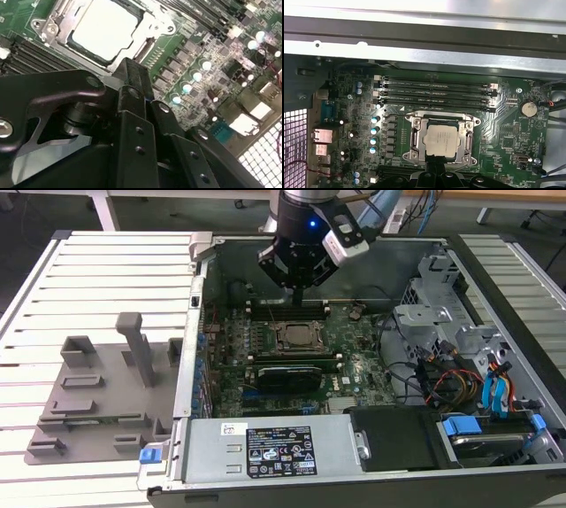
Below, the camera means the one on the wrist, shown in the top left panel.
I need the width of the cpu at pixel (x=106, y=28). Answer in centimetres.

4.4

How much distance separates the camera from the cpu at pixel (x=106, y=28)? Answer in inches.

8.7

